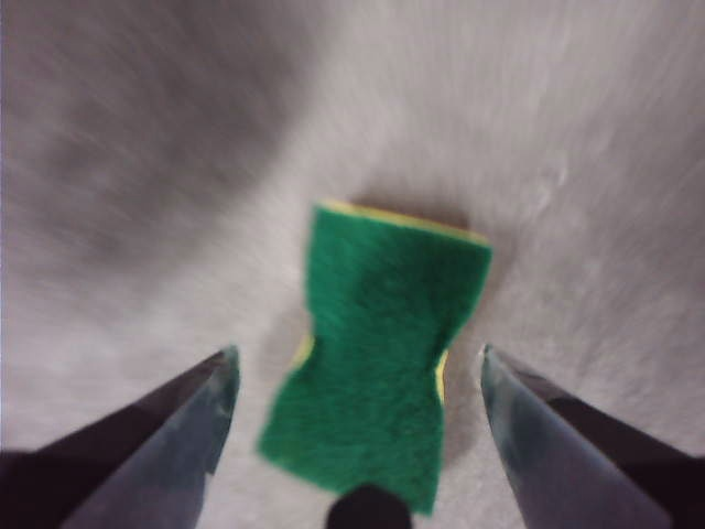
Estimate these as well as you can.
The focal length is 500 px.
Where along the depth axis is the sponge @ [380, 369], counting from the camera (centimetres)? No need to be exact. Don't use digits.
Answer: Eighteen centimetres
Quick check: how far is the spot at [288, 357] from the sponge @ [380, 369] (centimetres)? No need to be exact. Don't use digits.
Answer: Six centimetres
How far from the camera would you say the spot at [561, 191] is (centimetres)? No need to be exact. Don't use digits.
Answer: Twenty centimetres
does the spot at [288, 357] sit further than 10 centimetres away from the lens
Answer: Yes
In this picture, how far from the camera is the spot at [362, 463] (centimetres)? No need to be exact. Don't use digits.
Answer: Seventeen centimetres
Is the spot at [88, 85] nearer than 14 centimetres to the camera or not?
Answer: No
From where the camera stands, is the spot at [617, 244] or the spot at [36, 313] closer?
Answer: The spot at [617, 244]
